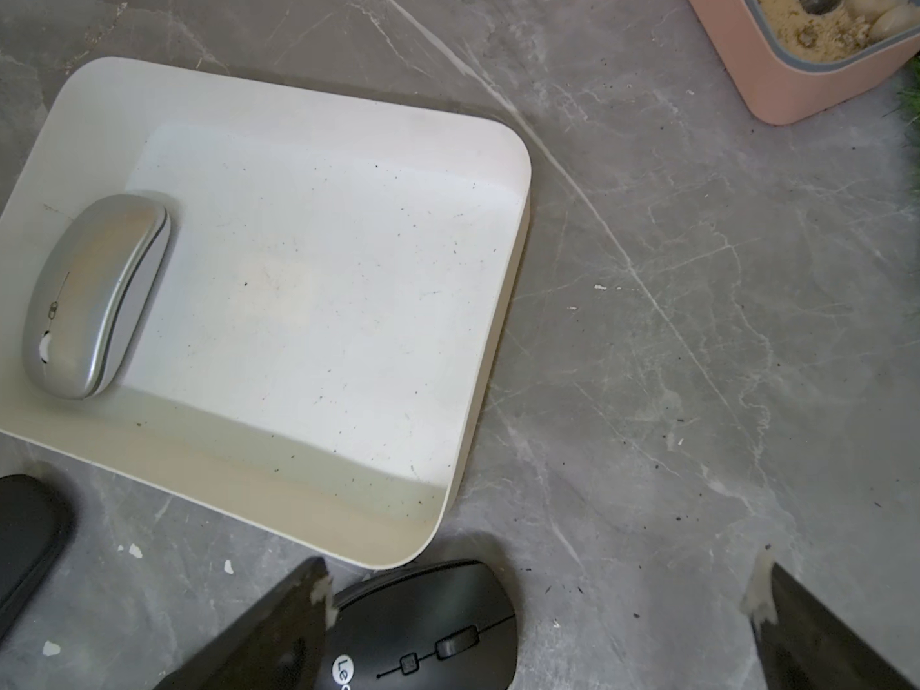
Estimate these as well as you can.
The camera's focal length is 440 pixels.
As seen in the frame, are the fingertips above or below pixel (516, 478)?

In the frame, the fingertips are below pixel (516, 478).

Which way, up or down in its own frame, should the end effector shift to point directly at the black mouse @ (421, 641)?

The gripper should go down.

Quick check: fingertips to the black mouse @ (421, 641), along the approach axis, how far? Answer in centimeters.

4.5 cm ahead.

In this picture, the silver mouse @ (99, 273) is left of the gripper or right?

The silver mouse @ (99, 273)? left.

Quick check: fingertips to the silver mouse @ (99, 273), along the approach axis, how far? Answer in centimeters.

16.3 cm.

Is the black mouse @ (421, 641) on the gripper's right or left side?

Easy: left.

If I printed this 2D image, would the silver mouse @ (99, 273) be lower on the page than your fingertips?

No.

